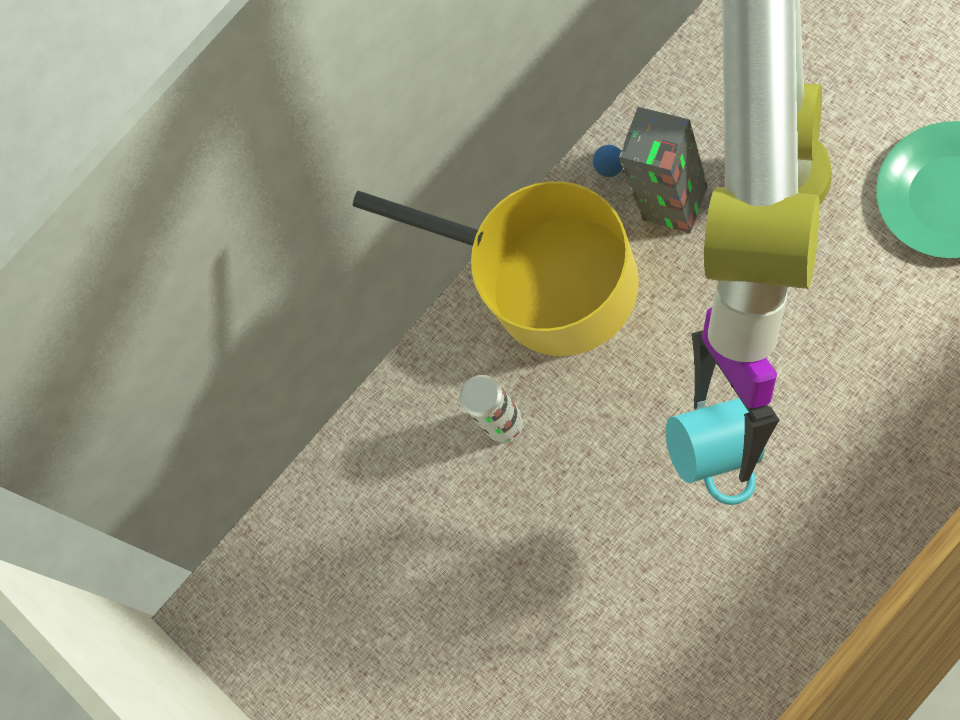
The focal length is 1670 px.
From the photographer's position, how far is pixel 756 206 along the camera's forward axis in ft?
5.178

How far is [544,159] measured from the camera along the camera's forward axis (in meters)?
2.937

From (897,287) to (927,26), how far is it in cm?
36.4

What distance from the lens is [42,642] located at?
1703 millimetres

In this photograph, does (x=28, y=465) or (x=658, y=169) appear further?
(x=28, y=465)

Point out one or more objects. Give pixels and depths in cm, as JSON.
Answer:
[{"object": "can", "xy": [491, 408], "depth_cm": 202.9}, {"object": "pot", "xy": [543, 263], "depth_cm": 220.9}]

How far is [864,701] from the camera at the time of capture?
6.005 ft

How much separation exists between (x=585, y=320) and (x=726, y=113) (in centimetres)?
50.4

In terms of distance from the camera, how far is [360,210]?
2561 millimetres

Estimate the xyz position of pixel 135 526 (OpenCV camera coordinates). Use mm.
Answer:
(-549, 265, 2658)

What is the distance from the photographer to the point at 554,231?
87.36 inches

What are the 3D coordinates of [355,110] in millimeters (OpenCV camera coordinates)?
(-177, -354, 2370)

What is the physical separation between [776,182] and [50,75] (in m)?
2.225

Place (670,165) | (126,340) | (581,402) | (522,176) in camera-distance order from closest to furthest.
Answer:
(670,165) → (581,402) → (126,340) → (522,176)

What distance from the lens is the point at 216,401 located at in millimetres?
2600

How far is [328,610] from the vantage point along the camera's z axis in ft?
7.026

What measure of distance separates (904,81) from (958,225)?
0.214m

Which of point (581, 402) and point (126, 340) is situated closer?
point (581, 402)
